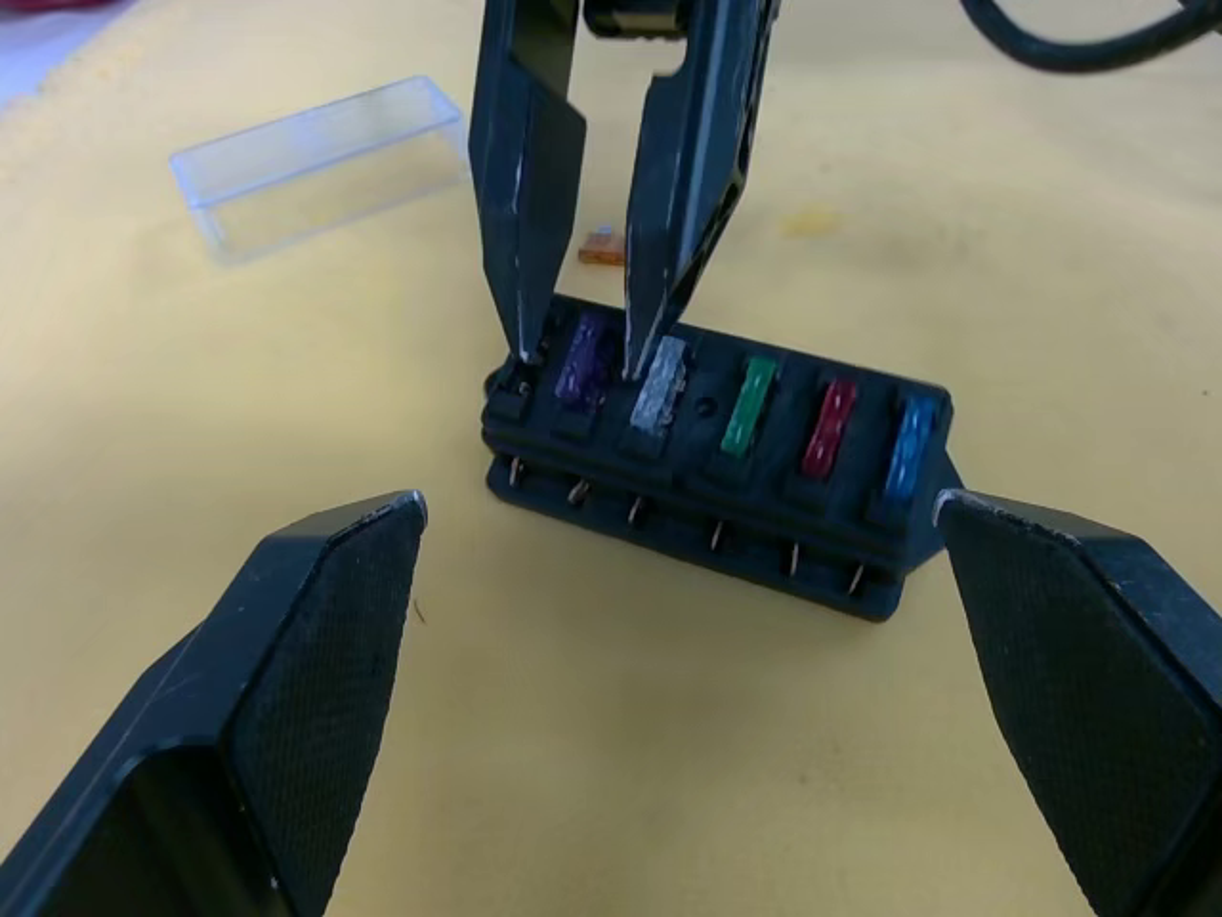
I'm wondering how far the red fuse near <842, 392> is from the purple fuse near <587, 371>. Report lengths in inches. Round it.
2 in
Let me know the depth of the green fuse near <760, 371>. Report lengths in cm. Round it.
16 cm
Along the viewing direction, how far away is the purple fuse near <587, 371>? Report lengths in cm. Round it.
16 cm
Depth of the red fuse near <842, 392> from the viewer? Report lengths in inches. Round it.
6 in
